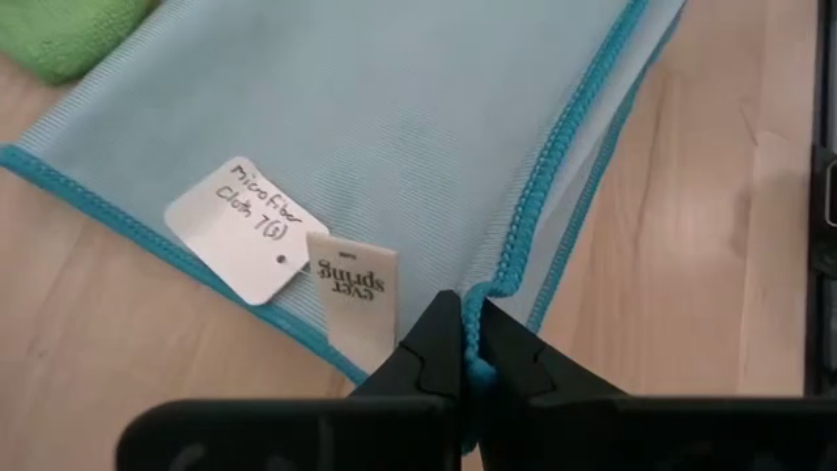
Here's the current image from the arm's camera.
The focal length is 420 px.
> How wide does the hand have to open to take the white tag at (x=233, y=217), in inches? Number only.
1.8
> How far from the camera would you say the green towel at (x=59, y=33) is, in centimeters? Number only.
13.6
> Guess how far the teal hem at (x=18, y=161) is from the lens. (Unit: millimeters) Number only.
125
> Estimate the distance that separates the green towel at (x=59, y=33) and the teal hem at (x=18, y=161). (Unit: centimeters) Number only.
4.5
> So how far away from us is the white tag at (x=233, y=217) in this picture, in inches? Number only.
5.7
